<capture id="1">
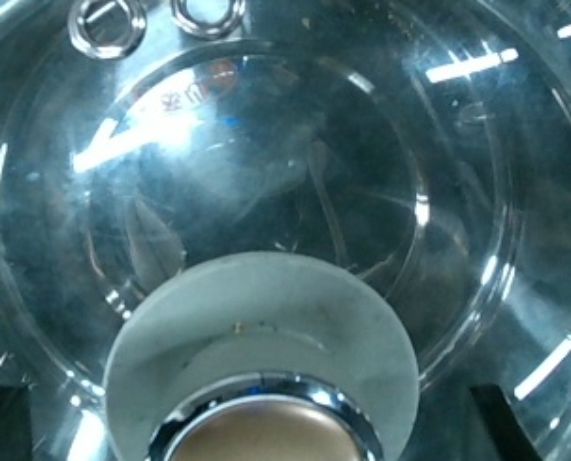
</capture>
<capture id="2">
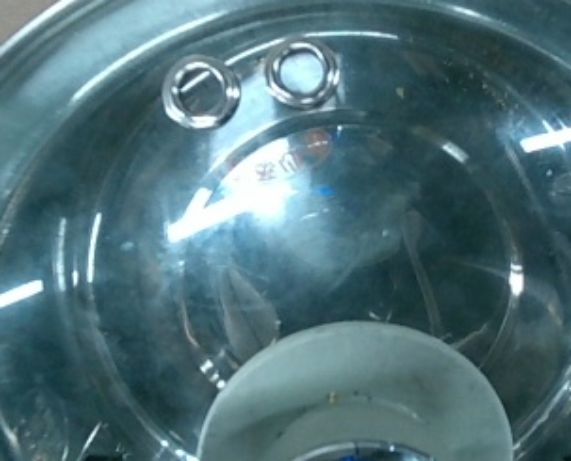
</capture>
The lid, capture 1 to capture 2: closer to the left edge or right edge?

right edge

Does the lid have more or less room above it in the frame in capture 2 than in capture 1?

more

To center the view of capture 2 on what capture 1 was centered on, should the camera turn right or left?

right

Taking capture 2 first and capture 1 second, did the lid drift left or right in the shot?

left

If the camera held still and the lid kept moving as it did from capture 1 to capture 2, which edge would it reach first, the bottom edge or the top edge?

the bottom edge

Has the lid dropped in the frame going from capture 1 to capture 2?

yes

